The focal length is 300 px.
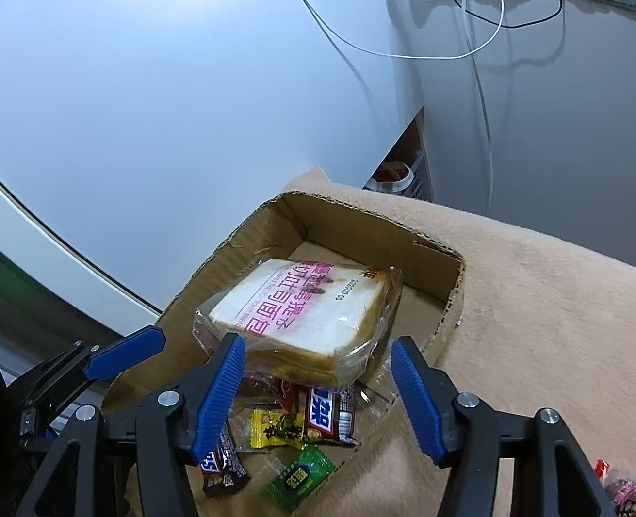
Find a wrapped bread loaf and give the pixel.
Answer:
[304, 311]

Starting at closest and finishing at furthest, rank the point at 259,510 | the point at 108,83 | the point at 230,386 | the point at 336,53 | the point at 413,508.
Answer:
1. the point at 230,386
2. the point at 413,508
3. the point at 259,510
4. the point at 108,83
5. the point at 336,53

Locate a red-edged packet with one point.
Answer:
[628, 496]

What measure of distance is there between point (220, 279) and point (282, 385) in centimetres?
10.4

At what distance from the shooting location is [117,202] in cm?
21.8

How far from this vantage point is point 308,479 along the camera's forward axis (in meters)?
0.148

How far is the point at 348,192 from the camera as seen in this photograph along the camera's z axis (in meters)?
0.298

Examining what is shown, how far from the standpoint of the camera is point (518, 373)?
0.479ft

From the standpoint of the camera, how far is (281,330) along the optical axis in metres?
0.160

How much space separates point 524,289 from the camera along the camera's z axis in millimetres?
173

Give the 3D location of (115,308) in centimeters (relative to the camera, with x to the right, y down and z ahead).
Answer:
(-19.2, 4.6, 23.5)

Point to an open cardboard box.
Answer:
(449, 292)

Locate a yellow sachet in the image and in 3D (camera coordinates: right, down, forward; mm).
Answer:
(277, 430), at (-26, 112, 171)

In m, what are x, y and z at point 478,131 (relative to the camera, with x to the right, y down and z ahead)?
(0.345, -0.273, 0.534)

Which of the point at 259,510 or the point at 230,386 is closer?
the point at 230,386

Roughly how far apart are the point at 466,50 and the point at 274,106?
1.292ft

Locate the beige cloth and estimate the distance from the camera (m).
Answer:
(555, 307), 0.155 m

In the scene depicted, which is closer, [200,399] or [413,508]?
[200,399]

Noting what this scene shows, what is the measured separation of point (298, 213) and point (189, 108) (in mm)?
149

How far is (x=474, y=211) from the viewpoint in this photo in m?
0.721

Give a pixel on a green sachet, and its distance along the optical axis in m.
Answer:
(299, 478), 0.150 m

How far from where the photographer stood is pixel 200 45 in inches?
8.65

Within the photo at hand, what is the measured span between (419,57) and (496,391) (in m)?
0.586
